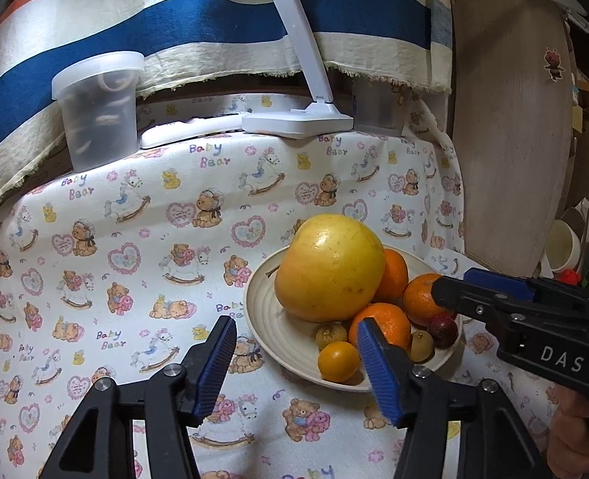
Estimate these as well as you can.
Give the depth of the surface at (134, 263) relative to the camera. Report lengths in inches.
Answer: 8.4 in.
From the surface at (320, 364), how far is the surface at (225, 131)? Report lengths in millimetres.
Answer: 256 mm.
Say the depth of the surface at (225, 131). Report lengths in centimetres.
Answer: 26.6 cm.
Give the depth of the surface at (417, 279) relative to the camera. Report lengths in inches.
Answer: 8.0 in.
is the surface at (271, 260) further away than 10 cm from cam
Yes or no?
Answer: Yes.
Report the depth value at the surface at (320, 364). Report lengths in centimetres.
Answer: 14.9 cm.
